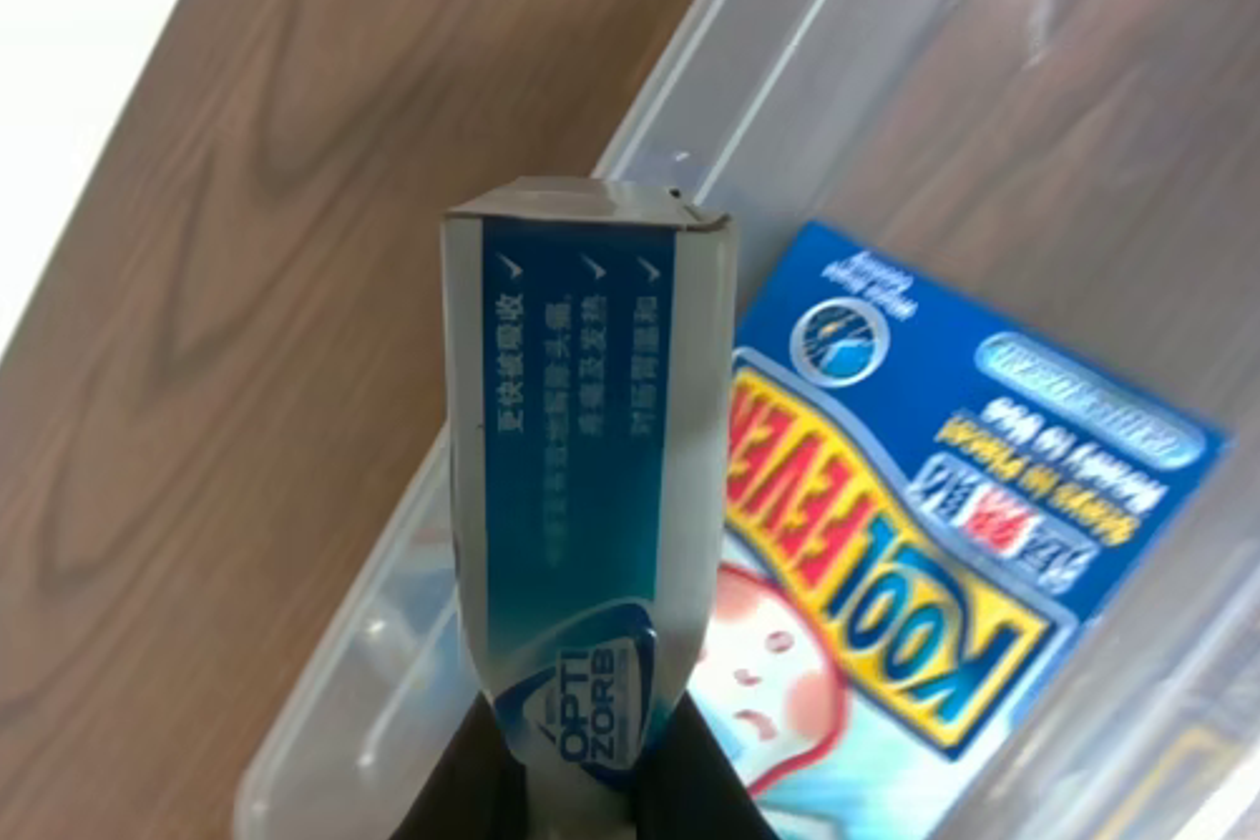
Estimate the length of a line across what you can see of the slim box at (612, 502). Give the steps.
Real size: about 2.3 cm
Edge pixels: (451, 502), (720, 502)
Size in the image = 720 - 451 = 269 px
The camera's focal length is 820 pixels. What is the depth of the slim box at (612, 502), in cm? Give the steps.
Depth = focal length * real size / size in the image = 820 * 2.3 / 269 = 7.0 cm
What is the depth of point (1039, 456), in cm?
17.5
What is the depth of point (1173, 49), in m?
0.198
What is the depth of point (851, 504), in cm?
19.1
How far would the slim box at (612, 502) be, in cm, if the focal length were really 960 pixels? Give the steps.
Depth = focal length * real size / size in the image = 960 * 2.3 / 269 = 8.2 cm
